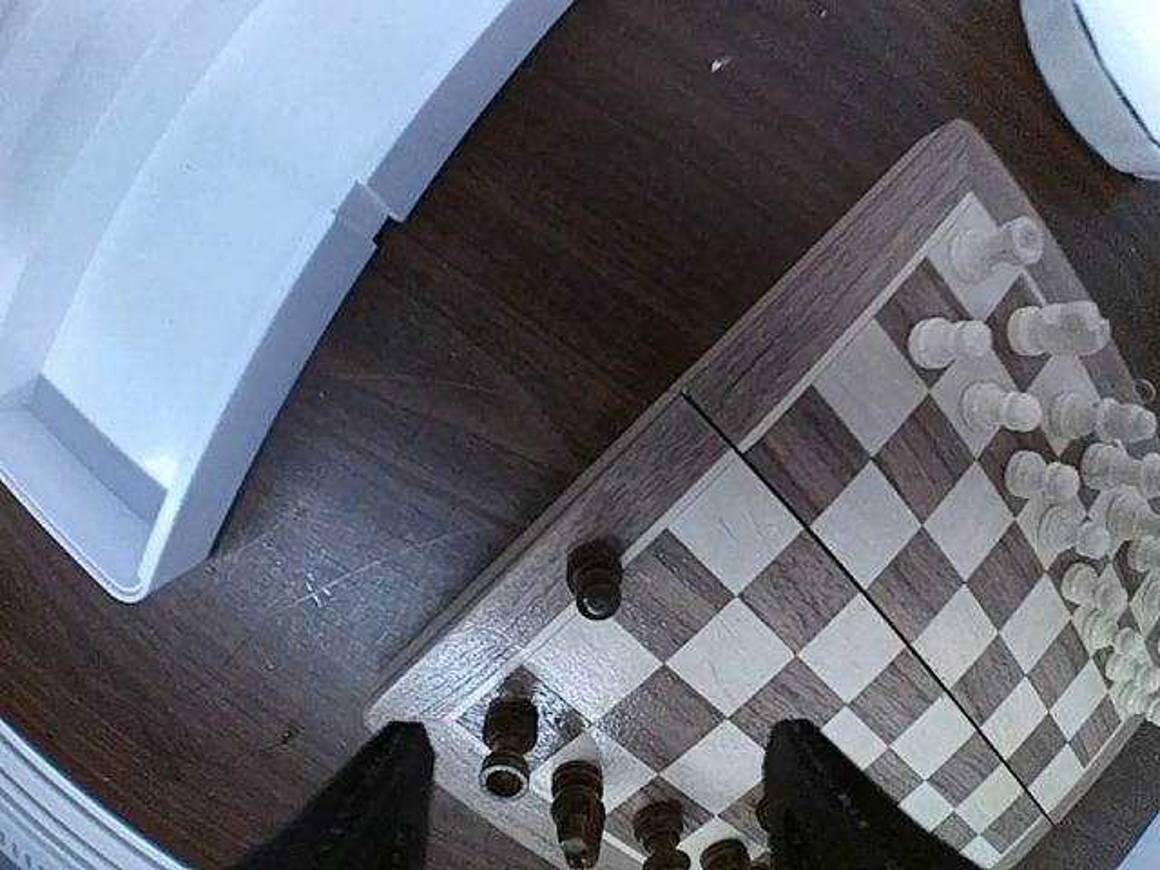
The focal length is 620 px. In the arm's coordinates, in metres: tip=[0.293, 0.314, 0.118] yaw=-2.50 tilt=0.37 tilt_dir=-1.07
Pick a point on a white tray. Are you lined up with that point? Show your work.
White tray: at (211, 154)
Where the gripper would land: (583, 608)
Offset right in the picture ≈ -0.127 m
Offset up in the picture ≈ 0.150 m
Picture right, in the arm's axes = (cos(yaw), sin(yaw)) = (cos(-2.50), sin(-2.50)) = (-0.801, -0.598)
Picture up, in the arm's axes = (-sin(yaw), cos(yaw)) = (0.598, -0.801)
Move = offset right * picture right + offset up * picture up = -0.127 * (-0.801, -0.598) + 0.150 * (0.598, -0.801) = (0.191, -0.044) m
Target = tip + move = (0.293, 0.314) + (0.191, -0.044) = (0.484, 0.270) m
Length of the move = sqrt(0.191^2 + (-0.044)^2) = 0.196 m
Lined up (within 0.02 m)? 0.196 >= 0.02, so no
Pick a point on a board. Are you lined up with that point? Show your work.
Board: at (836, 570)
Where the gripper would land: (583, 608)
Offset right in the picture ≈ 0.078 m
Offset up in the picture ≈ 0.007 m
Picture right, in the arm's axes = (cos(yaw), sin(yaw)) = (cos(-2.50), sin(-2.50)) = (-0.801, -0.598)
Picture up, in the arm's axes = (-sin(yaw), cos(yaw)) = (0.598, -0.801)
Move = offset right * picture right + offset up * picture up = 0.078 * (-0.801, -0.598) + 0.007 * (0.598, -0.801) = (-0.058, -0.052) m
Target = tip + move = (0.293, 0.314) + (-0.058, -0.052) = (0.235, 0.262) m
Length of the move = sqrt((-0.058)^2 + (-0.052)^2) = 0.078 m
Lined up (within 0.02 m)? 0.078 >= 0.02, so no
